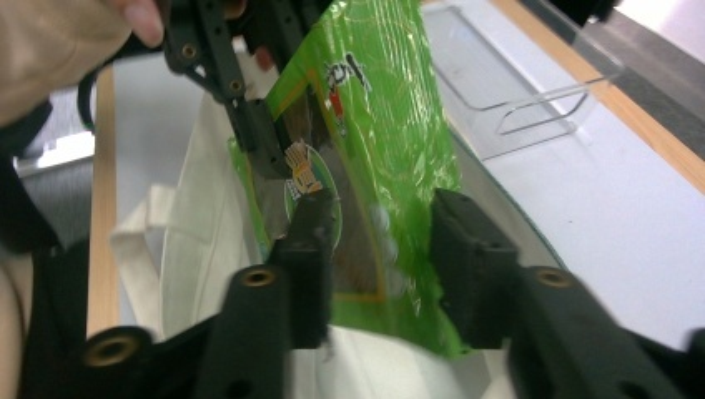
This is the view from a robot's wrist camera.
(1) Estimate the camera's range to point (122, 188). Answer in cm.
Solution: Approx. 34.0 cm
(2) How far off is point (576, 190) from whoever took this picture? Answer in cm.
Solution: Approx. 32.9 cm
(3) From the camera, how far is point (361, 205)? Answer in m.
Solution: Approx. 0.128 m
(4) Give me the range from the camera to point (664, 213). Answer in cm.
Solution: Approx. 31.6 cm
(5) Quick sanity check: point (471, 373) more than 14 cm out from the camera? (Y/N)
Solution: Y
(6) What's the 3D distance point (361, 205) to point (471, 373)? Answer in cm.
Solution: Approx. 18.1 cm
